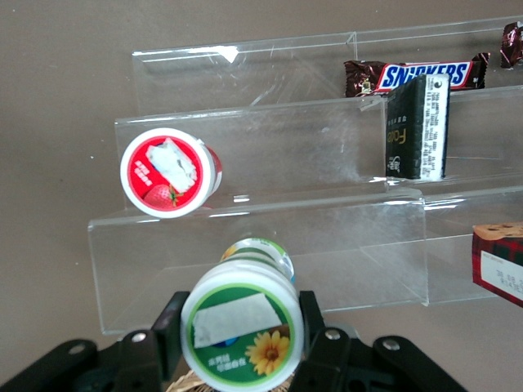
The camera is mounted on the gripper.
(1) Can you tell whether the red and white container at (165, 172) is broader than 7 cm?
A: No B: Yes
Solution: A
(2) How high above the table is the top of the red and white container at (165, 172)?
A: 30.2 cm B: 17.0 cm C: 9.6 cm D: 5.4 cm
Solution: B
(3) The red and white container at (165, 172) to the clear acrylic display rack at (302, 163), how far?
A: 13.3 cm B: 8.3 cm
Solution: A
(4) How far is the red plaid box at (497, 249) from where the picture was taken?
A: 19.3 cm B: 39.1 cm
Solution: A
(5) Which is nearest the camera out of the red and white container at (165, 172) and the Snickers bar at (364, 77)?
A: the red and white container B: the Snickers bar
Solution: A
